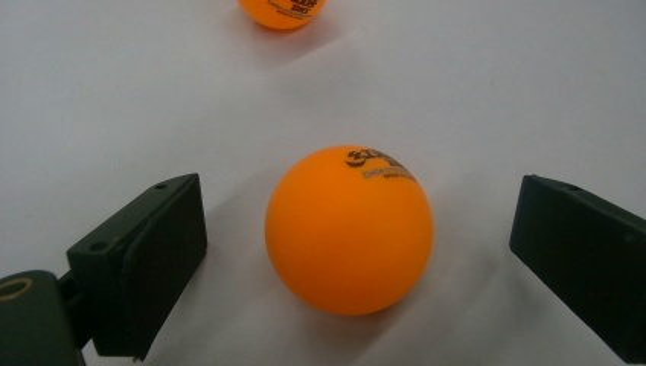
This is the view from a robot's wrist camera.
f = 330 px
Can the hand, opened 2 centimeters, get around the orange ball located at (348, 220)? No.
